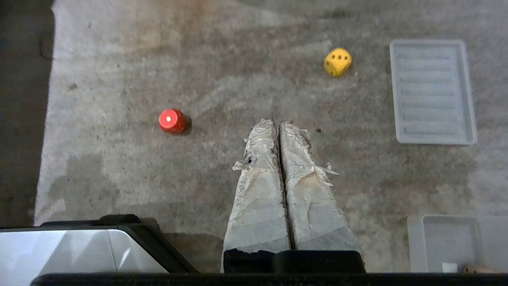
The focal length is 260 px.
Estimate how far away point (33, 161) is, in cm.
68.1
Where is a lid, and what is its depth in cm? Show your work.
Location: (432, 91)
Endpoints: (392, 95), (471, 89)
Size in the image = sqrt((471 - 392)**2 + (95 - 89)**2) = 79 px
True size ~ 19.2 cm
Distance = focal length * true size / size in the image = 260 * 19.2 / 79 = 63.2 cm
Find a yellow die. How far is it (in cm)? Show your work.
Location: (338, 61)
Endpoints: (329, 53), (346, 70)
Size in the image = sqrt((346 - 329)**2 + (70 - 53)**2) = 24 px
True size ~ 6.0 cm
Distance = focal length * true size / size in the image = 260 * 6.0 / 24 = 65.0 cm
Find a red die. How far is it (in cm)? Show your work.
Location: (172, 121)
Endpoints: (158, 119), (186, 122)
Size in the image = sqrt((186 - 158)**2 + (122 - 119)**2) = 28 px
True size ~ 6.7 cm
Distance = focal length * true size / size in the image = 260 * 6.7 / 28 = 62.2 cm
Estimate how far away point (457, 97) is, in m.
0.637
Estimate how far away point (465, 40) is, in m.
0.665
